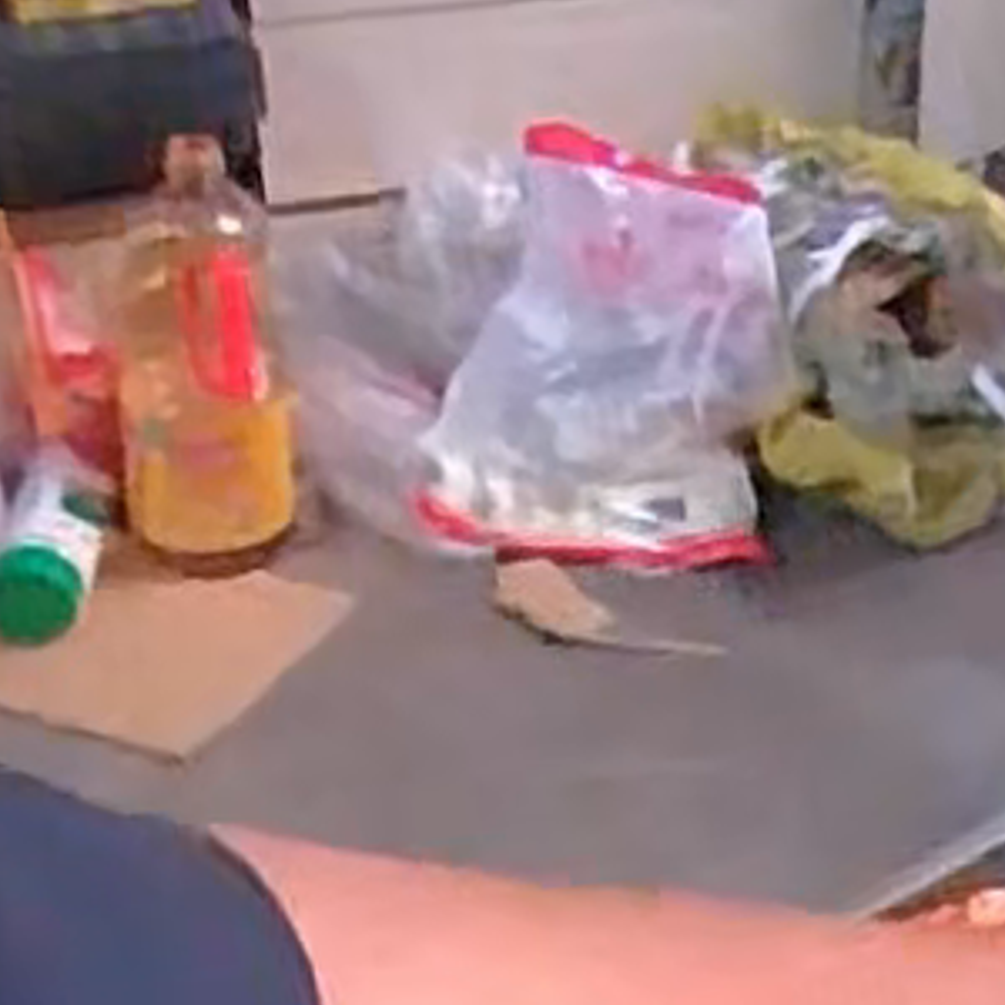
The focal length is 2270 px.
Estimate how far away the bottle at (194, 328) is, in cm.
144.7
